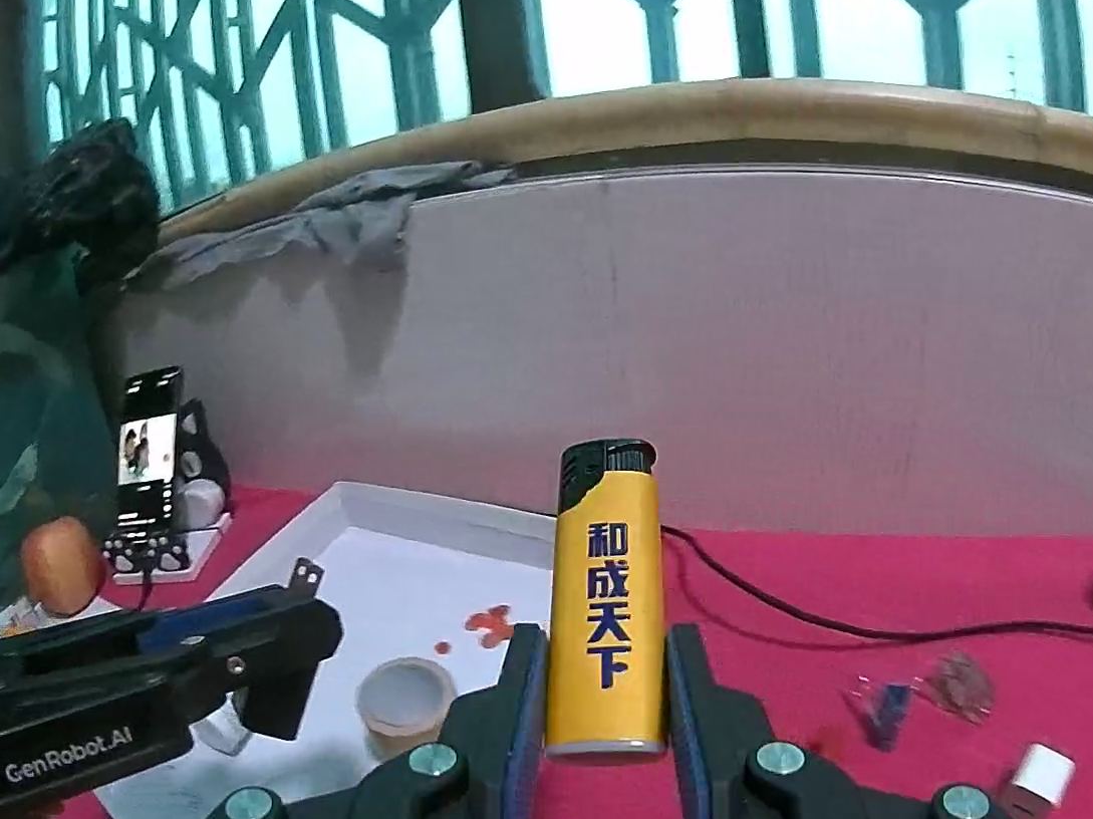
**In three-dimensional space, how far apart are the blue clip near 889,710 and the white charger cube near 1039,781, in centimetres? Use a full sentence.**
The segment joining the blue clip near 889,710 and the white charger cube near 1039,781 has a length of 8.6 cm.

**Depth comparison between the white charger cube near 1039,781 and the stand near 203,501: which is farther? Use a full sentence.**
Between the white charger cube near 1039,781 and the stand near 203,501, the more distant from the lens is the stand.

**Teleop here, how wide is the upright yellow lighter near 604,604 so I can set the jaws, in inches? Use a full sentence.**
Side to side, the width of the upright yellow lighter near 604,604 is about 0.9 in.

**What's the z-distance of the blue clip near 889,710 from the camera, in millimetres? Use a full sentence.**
The estimated depth of the blue clip near 889,710 from the camera is 259 mm.

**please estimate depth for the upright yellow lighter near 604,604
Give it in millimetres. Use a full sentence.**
The z-distance from the camera to the upright yellow lighter near 604,604 is 123 mm.

